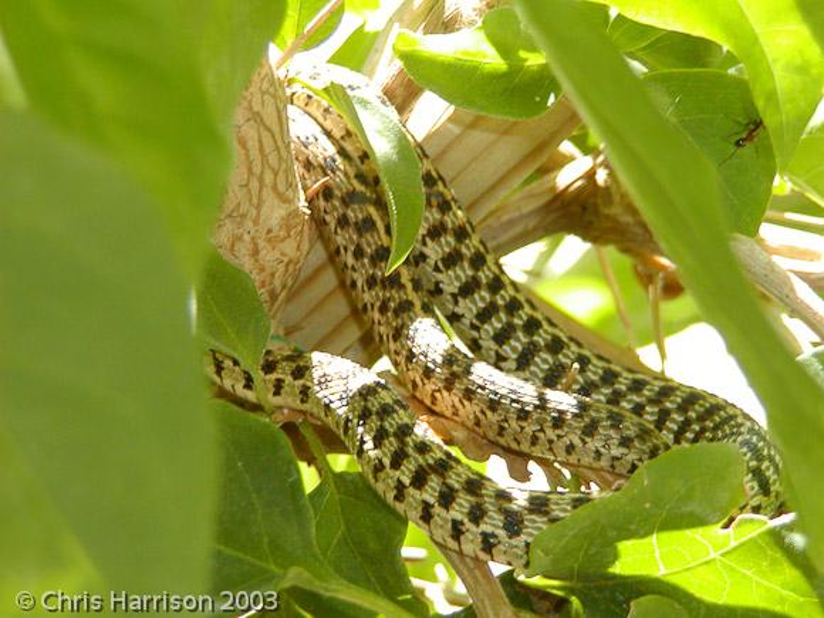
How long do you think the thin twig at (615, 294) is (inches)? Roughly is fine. 2
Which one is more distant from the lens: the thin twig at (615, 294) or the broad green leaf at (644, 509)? thin twig
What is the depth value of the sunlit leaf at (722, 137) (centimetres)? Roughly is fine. 69
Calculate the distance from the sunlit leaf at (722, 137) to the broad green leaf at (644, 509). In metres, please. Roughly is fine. 0.18
